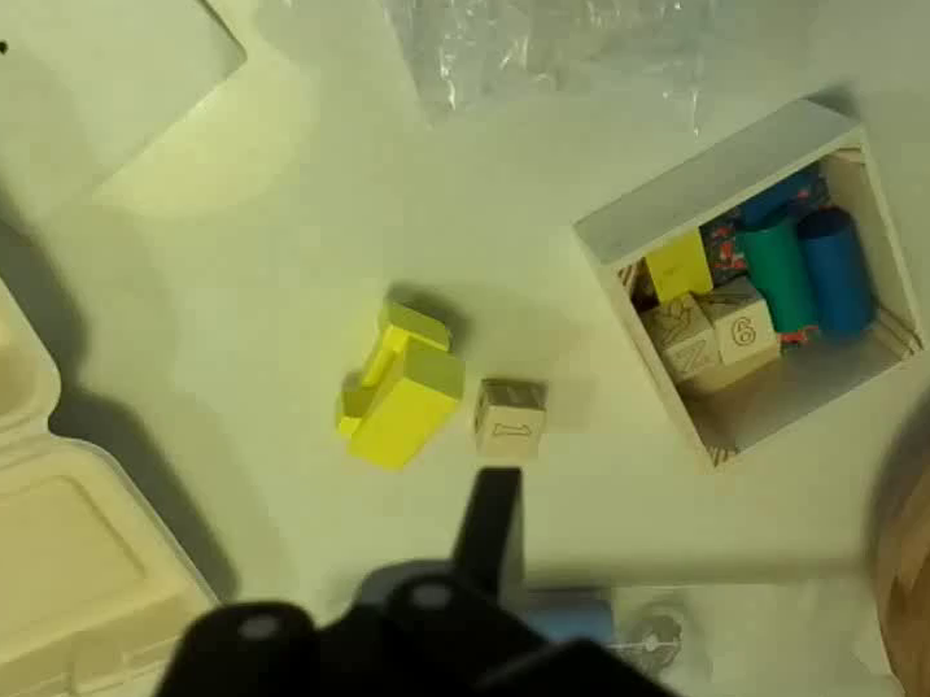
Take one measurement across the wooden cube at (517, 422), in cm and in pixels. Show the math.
Actual size ~ 3.6 cm
Edges: (474, 420), (545, 424)
Size in the image = sqrt((545 - 474)**2 + (424 - 420)**2) = 71 px
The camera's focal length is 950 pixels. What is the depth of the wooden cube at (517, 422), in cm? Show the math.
Depth = focal length * actual size / size in the image = 950 * 3.6 / 71 = 48.2 cm
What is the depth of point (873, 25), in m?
0.456
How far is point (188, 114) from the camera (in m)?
0.400
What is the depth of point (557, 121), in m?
0.440
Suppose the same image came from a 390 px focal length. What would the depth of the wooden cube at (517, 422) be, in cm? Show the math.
Depth = focal length * actual size / size in the image = 390 * 3.6 / 71 = 19.8 cm
